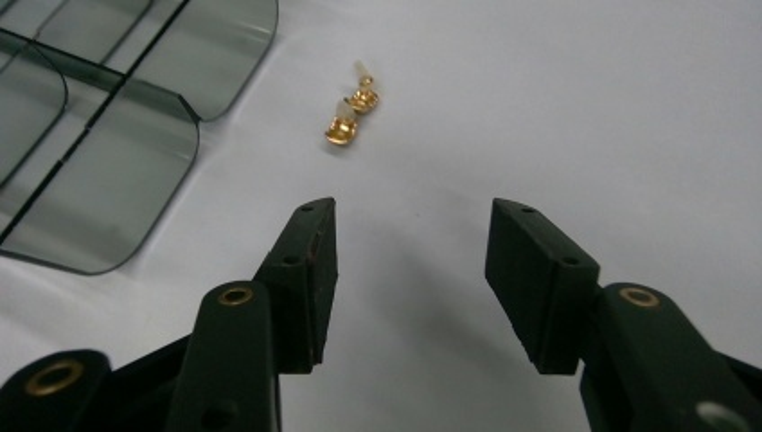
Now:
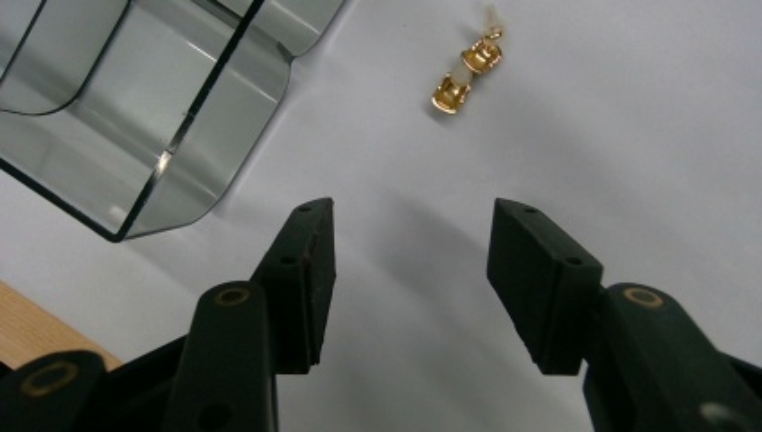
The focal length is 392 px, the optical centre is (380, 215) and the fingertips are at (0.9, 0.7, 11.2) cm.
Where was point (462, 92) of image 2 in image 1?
[351, 127]
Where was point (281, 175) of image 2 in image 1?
[195, 225]
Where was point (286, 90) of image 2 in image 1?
[198, 152]
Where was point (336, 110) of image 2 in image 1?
[245, 162]
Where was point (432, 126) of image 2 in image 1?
[330, 160]
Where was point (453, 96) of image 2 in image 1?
[344, 132]
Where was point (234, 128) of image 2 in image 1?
[145, 184]
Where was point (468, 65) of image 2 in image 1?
[351, 106]
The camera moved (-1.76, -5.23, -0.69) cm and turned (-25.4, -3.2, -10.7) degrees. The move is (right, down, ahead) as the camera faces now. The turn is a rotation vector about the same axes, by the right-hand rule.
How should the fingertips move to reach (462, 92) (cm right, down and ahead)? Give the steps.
In image 1: (351, 127)
Lens distortion: small
Without the rotation = (351, 127) rotated by (25.4, 3.2, 10.7) degrees = (409, -93)
Disparity in y = -93 - 92 = -185 px
Pixels from centre = -93 - 215 = -308 px
Depth = (focal length * move down - pixels from centre * move ahead) / disparity = (392 * (-5.23) - (-308) * (-0.69)) / (-185) = (-2050.16 - 212.52) / (-185) = -2262.68 / (-185) = 12.2 cm
Right of the camera = (x - centre x) * depth / focal length = (462 - 380) * 12.2 / 392 = 2.6 cm
Down from the camera = (y - centre y) * depth / focal length = (92 - 215) * 12.2 / 392 = -3.8 cm
From the fingertips = (right, down, depth) - fingertips = (2.6, -3.8, 12.2) - (0.9, 0.7, 11.2) = (1.7, -4.5, 1.0) cm
Between the fingers? no
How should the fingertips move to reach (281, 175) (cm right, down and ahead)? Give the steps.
In image 1: (195, 225)
Lens distortion: small
Without the rotation = (195, 225) rotated by (25.4, 3.2, 10.7) degrees = (221, 7)
Disparity in y = 7 - 175 = -168 px
Pixels from centre = 7 - 215 = -208 px
Depth = (focal length * move down - pixels from centre * move ahead) / disparity = (392 * (-5.23) - (-208) * (-0.69)) / (-168) = (-2050.16 - 143.52) / (-168) = -2193.68 / (-168) = 13.1 cm
Right of the camera = (x - centre x) * depth / focal length = (281 - 380) * 13.1 / 392 = -3.3 cm
Down from the camera = (y - centre y) * depth / focal length = (175 - 215) * 13.1 / 392 = -1.3 cm
From the fingertips = (right, down, depth) - fingertips = (-3.3, -1.3, 13.1) - (0.9, 0.7, 11.2) = (-4.2, -2.0, 1.9) cm
Between the fingers? no
